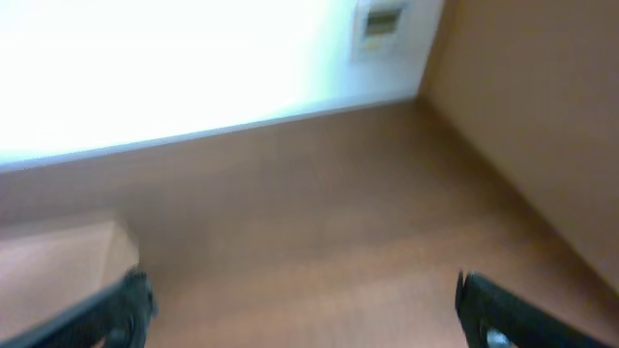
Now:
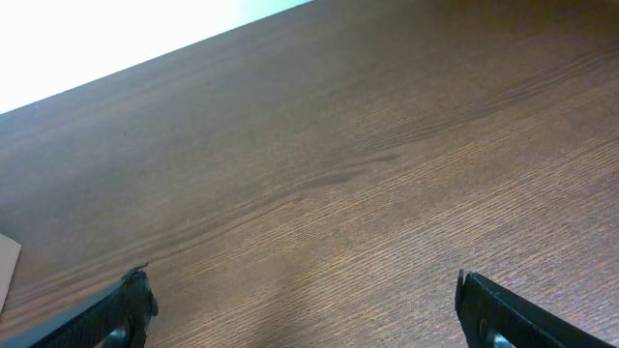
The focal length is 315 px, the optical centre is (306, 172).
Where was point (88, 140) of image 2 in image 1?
[173, 192]
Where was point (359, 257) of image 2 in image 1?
[320, 304]
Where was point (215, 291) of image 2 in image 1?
[248, 307]
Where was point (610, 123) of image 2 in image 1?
[460, 259]
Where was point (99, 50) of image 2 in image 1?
[181, 123]
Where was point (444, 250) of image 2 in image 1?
[359, 309]
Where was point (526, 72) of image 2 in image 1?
[436, 215]
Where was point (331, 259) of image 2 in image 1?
[306, 302]
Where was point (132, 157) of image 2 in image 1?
[202, 213]
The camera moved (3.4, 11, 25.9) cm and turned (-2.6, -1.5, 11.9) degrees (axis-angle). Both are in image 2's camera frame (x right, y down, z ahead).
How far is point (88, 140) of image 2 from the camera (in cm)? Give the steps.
In image 1: (173, 192)
Lens distortion: small
With the camera's turn undone = (173, 192) rotated by (2.6, 1.5, -11.9) degrees = (188, 203)
Disparity in x = 188 - 88 = 100 px
Pixels from centre = 188 - 306 = -118 px
Depth = (focal length * move right - pixels from centre * move ahead) / disparity = (315 * 3.4 - (-118) * 25.9) / 100 = (1071 - (-3056.2)) / 100 = 4127.2 / 100 = 41.3 cm
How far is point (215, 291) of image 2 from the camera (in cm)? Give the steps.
In image 1: (248, 307)
Lens distortion: small
With the camera's turn undone = (248, 307) rotated by (2.6, 1.5, -11.9) degrees = (284, 298)
Disparity in x = 284 - 215 = 69 px
Pixels from centre = 284 - 306 = -22 px
Depth = (focal length * move right - pixels from centre * move ahead) / disparity = (315 * 3.4 - (-22) * 25.9) / 69 = (1071 - (-569.8)) / 69 = 1640.8 / 69 = 23.8 cm
